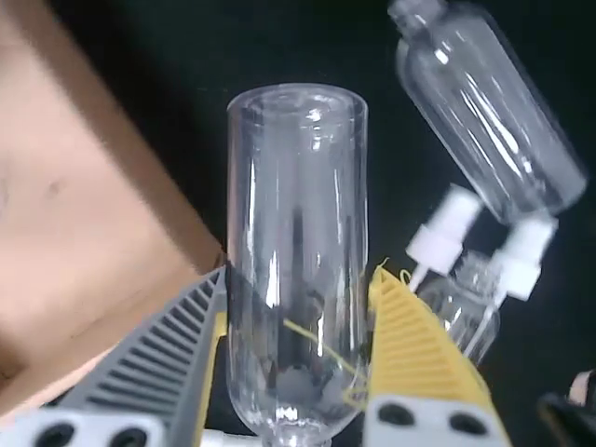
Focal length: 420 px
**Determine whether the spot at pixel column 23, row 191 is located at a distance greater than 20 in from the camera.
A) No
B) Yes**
A) No

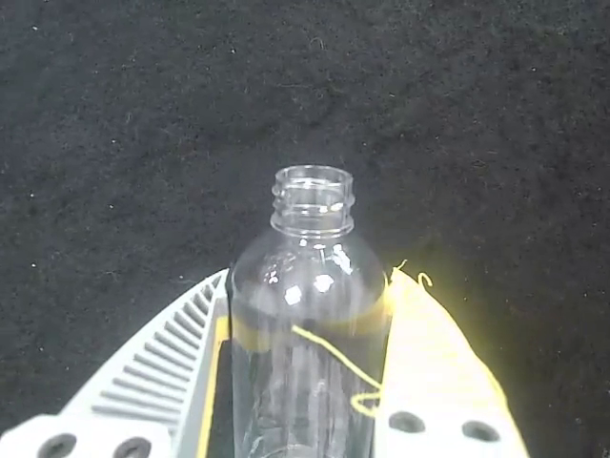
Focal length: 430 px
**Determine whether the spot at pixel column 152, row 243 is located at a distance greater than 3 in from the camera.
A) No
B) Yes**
B) Yes

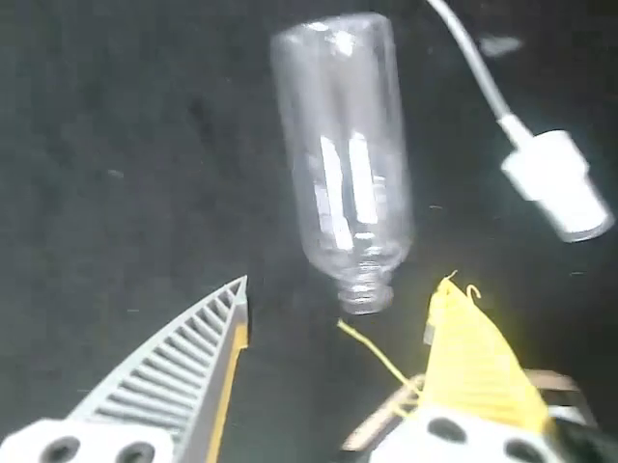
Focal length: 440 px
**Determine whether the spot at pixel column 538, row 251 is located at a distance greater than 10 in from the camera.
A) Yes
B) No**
B) No

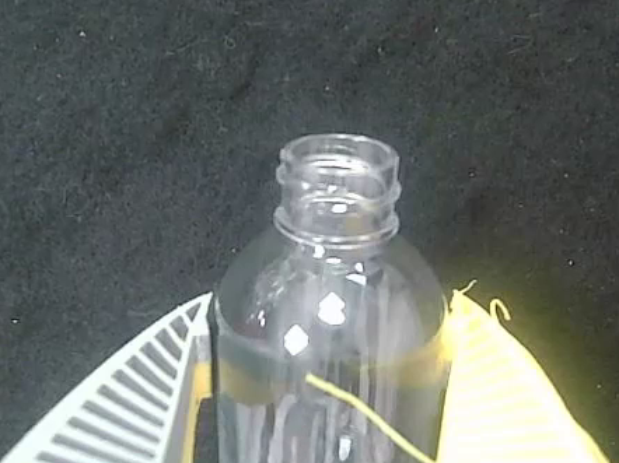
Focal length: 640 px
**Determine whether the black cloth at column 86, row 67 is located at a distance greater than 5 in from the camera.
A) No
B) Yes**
B) Yes

